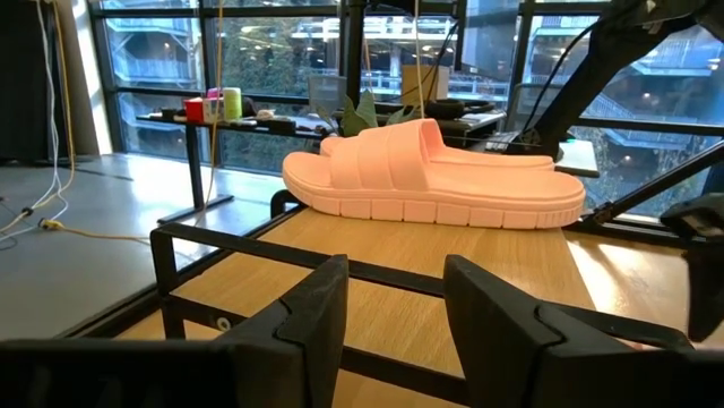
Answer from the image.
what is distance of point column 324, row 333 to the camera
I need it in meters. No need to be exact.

About 0.07 meters

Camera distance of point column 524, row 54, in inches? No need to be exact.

About 107 inches

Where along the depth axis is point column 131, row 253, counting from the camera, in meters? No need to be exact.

About 2.22 meters

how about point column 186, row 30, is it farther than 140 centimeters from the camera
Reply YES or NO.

YES

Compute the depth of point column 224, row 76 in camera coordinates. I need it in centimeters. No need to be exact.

About 354 centimeters

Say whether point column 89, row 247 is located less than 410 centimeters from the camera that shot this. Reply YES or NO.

YES

